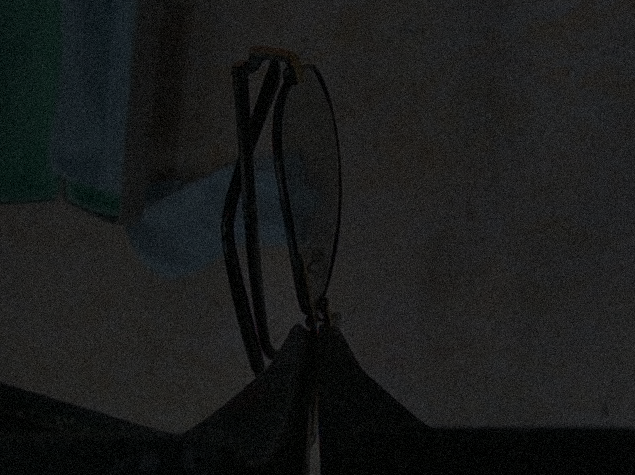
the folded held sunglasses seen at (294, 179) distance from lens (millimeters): 120
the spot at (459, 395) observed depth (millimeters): 284
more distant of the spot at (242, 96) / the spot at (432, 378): spot at (432, 378)
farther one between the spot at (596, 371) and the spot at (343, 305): spot at (343, 305)
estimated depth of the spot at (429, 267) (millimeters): 282
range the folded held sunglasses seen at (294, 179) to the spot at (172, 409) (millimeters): 318
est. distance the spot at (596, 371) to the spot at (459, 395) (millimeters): 72
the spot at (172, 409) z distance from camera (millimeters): 386
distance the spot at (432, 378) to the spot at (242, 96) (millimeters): 216
